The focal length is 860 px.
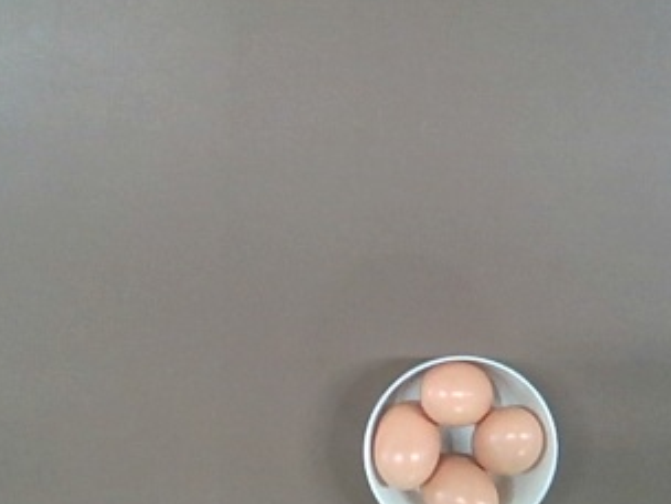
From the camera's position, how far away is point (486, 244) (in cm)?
56.0

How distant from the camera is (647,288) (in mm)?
565

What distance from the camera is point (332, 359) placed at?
22.31 inches

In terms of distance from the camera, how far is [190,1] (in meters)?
0.539

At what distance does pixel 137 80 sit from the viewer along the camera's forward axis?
1.784 ft

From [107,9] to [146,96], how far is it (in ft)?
0.196

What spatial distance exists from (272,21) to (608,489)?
0.382 meters

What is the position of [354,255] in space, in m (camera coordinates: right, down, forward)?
(0.012, 0.002, 0.559)

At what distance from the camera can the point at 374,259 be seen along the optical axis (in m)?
0.560

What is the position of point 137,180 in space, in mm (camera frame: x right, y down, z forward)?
(-128, -47, 551)

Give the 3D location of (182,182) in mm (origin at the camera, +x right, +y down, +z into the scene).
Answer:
(-99, -45, 552)

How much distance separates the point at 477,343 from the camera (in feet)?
1.860

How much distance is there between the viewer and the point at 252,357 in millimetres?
566

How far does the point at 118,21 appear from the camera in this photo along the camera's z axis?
1.769 feet

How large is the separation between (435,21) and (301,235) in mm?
162

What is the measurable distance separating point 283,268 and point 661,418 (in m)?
0.271

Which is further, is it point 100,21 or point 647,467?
point 647,467

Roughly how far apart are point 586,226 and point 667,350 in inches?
3.94

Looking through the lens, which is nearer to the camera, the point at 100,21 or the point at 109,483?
the point at 100,21

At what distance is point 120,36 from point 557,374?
1.182ft
